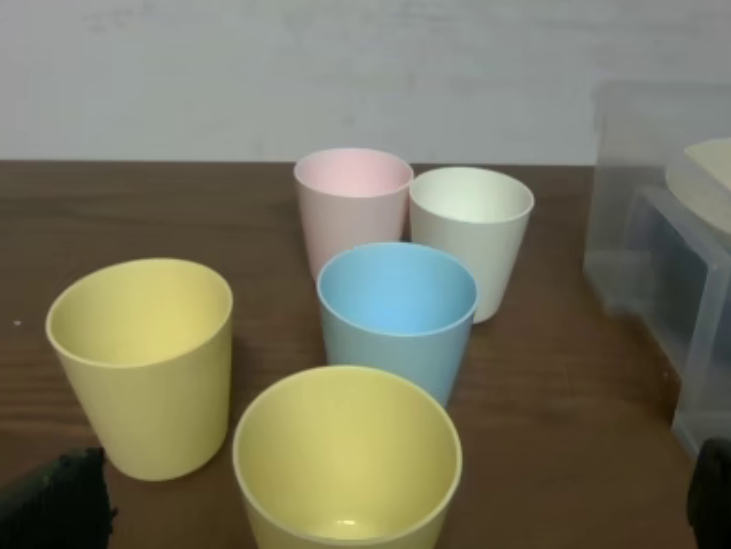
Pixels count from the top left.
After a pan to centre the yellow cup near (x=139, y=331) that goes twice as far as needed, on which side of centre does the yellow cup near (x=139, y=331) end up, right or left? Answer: Right.
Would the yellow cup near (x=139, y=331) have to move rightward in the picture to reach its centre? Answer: Yes.
